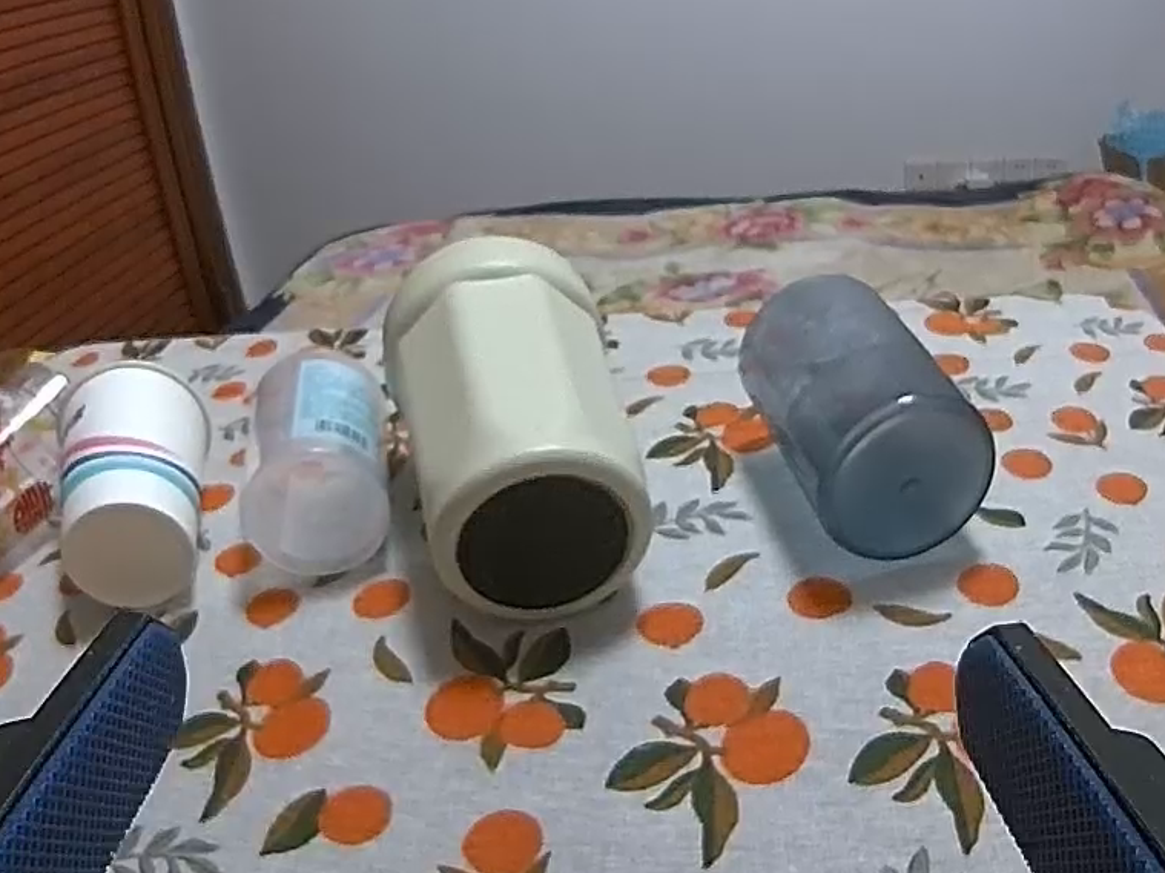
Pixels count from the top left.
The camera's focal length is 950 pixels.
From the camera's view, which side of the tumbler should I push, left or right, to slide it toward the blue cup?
Left
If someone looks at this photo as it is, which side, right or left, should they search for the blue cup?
Right
